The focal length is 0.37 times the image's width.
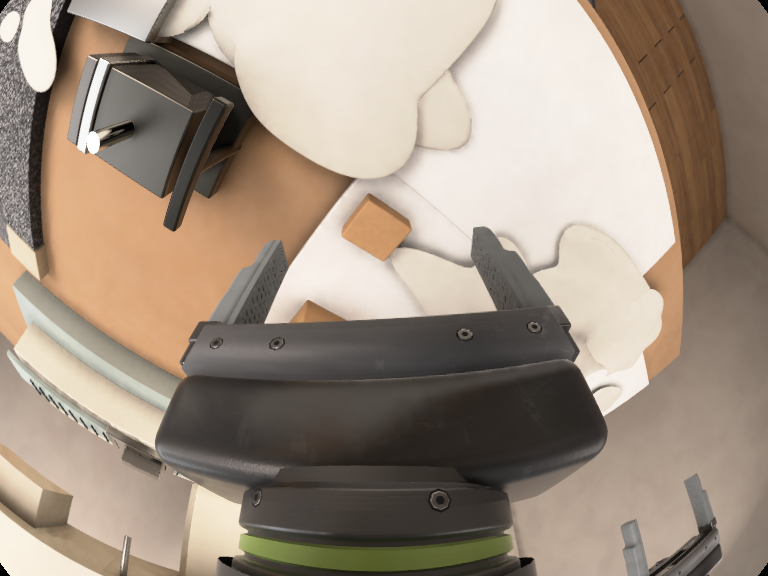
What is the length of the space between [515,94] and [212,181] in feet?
0.850

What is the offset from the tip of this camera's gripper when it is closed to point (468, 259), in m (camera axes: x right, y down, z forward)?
(0.087, -0.004, 0.110)

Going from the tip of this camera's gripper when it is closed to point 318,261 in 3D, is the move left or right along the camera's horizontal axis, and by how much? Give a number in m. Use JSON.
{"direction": "left", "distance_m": 0.058}

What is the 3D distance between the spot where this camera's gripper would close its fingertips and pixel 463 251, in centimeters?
13.2

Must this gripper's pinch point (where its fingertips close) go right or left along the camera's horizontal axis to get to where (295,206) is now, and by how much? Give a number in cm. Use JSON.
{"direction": "left", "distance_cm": 7.7}

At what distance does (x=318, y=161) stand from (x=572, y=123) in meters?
0.221

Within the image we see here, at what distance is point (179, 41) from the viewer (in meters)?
0.130

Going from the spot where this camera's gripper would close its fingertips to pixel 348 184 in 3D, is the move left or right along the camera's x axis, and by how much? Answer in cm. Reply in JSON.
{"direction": "left", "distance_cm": 2.7}

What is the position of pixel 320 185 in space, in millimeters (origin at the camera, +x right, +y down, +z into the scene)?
(-56, -90, 234)

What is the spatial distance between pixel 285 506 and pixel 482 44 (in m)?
0.259

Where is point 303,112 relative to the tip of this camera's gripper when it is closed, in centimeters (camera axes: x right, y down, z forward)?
(-5.3, -10.0, 0.7)

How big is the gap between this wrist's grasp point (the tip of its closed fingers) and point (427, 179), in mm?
94

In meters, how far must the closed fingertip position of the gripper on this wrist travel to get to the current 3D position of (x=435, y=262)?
0.110

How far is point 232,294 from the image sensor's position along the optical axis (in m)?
0.115

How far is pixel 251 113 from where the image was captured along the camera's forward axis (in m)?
0.171

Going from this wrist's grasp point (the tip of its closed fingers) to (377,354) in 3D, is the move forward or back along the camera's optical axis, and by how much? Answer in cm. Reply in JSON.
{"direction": "back", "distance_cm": 9.3}

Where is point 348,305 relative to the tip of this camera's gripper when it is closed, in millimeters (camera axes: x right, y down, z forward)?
(-34, 42, 139)

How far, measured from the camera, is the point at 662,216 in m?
0.236

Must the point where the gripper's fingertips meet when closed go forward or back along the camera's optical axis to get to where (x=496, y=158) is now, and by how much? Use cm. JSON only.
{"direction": "forward", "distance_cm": 4.5}

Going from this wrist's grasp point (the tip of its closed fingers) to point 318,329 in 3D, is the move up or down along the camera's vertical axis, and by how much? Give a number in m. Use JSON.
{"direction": "down", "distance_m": 0.035}
